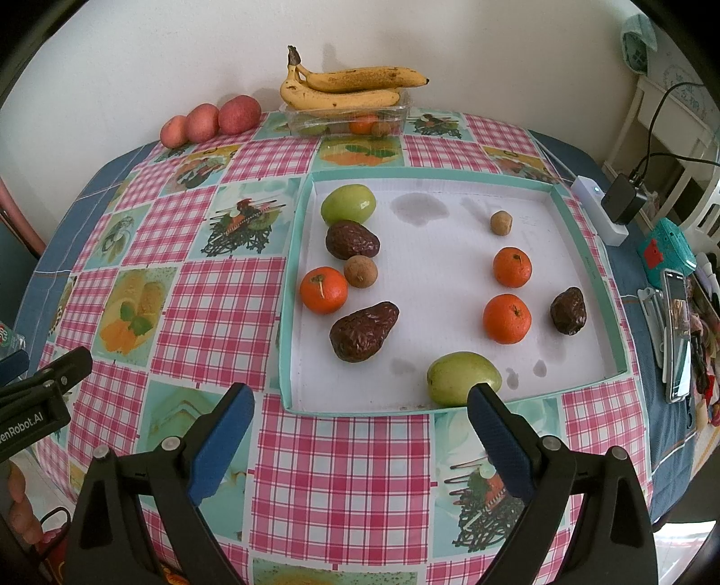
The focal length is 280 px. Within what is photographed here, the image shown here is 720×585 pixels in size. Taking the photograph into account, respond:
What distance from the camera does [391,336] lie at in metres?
0.200

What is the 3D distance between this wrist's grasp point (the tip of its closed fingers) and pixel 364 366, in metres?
0.062

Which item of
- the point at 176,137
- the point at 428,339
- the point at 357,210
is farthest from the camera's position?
the point at 176,137

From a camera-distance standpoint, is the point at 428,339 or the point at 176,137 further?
the point at 176,137

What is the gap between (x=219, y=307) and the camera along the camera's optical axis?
8.58 inches

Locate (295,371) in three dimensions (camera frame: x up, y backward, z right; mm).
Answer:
(-44, -187, -44)

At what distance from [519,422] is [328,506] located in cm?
13.7

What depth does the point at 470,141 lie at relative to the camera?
1.108 feet

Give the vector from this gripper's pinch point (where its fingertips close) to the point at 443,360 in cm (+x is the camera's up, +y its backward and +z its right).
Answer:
(0.5, -3.5, 5.1)

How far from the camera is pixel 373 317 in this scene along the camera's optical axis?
18.1cm

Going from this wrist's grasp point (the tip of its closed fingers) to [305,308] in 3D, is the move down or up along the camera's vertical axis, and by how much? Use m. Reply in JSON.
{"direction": "up", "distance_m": 0.037}

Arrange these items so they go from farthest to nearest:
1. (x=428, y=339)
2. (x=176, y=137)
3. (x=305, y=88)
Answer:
(x=176, y=137), (x=305, y=88), (x=428, y=339)

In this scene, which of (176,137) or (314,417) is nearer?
(314,417)

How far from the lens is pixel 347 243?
0.211 meters

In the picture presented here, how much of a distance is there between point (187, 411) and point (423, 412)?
0.175 meters

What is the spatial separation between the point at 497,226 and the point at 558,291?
87 millimetres

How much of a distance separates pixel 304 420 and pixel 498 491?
14.7 centimetres

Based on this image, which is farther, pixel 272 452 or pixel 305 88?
pixel 305 88

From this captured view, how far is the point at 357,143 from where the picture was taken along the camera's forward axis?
1.053ft

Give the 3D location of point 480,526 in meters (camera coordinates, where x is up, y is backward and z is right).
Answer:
(-0.148, -0.131, 0.083)

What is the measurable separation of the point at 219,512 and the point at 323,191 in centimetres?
30.3

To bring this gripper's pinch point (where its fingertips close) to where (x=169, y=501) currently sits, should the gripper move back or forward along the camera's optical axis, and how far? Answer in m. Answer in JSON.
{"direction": "back", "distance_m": 0.087}

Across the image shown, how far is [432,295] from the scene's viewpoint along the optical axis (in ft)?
0.699

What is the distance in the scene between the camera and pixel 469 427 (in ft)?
0.553

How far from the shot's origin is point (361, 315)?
0.593ft

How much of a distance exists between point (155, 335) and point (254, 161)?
9.79 inches

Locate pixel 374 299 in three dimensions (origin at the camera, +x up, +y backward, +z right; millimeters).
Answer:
(7, -213, 12)
